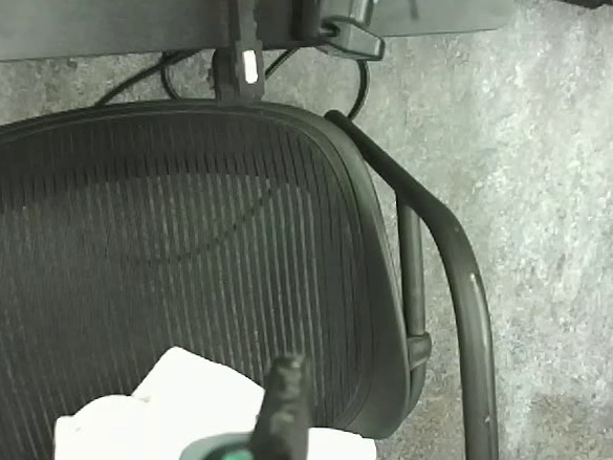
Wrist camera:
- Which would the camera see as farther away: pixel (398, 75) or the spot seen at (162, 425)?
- pixel (398, 75)
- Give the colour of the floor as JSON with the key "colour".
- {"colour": "grey"}
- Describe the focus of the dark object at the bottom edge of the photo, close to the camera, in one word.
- Blurry
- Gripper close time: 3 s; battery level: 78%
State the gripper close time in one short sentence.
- The gripper close time is 3 s.
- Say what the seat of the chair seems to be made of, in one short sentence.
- The seat seems to be made of woven mesh.
